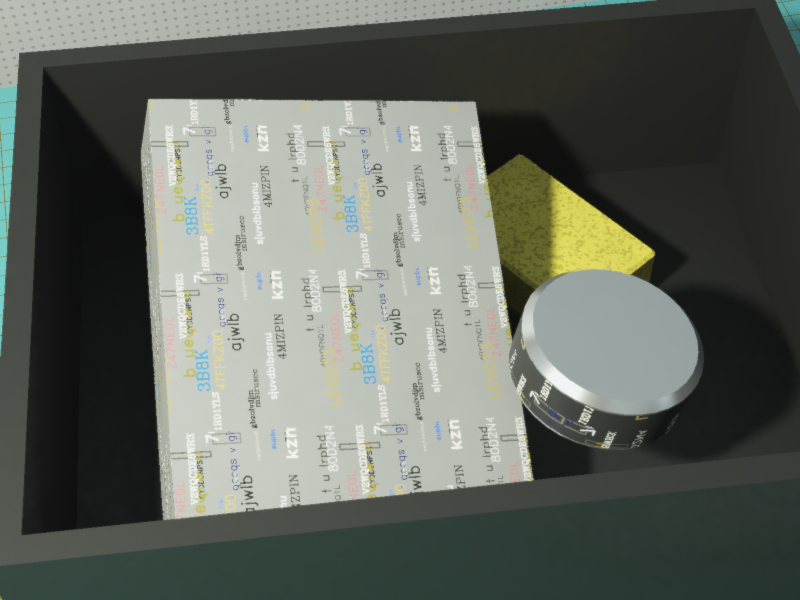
[request] How much distance separates the camera from the can @ [605, 358]?
[reply] 640 mm
[request] Are the camera and the box @ [324, 304] separated by more than 340 mm? Answer yes or no.
[reply] yes
[request] How far does the surface at [523, 155] lie from the point of view of this shot?
[reply] 833 mm
[request] Which is closer to the camera if you compare the surface at [206, 522] and the surface at [719, 361]?
[reply] the surface at [206, 522]
[request] Any idea how far the can @ [605, 358] is from the box @ [324, 304]?
[reply] 130 mm
[request] In this picture, how far from the camera is the surface at [220, 17]?
[reply] 1202 mm
[request] 290 mm: is the surface at [585, 315] farther than that from the camera? Answer yes or no.
[reply] yes
[request] Give an estimate of the distance between the surface at [523, 155] and the surface at [206, 522].
[reply] 347 mm
